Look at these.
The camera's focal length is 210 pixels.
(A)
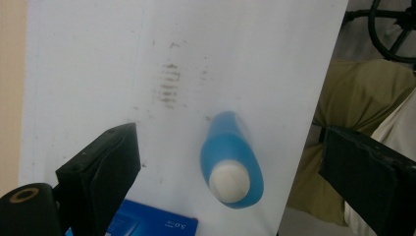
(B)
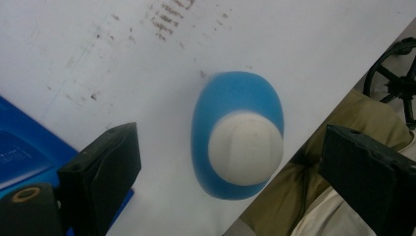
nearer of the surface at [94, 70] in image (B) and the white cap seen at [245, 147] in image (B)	the white cap seen at [245, 147] in image (B)
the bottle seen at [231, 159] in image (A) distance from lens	17.8 cm
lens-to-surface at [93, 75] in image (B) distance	27.0 cm
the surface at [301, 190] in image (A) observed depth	48.7 cm
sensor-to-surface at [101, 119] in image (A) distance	37.6 cm
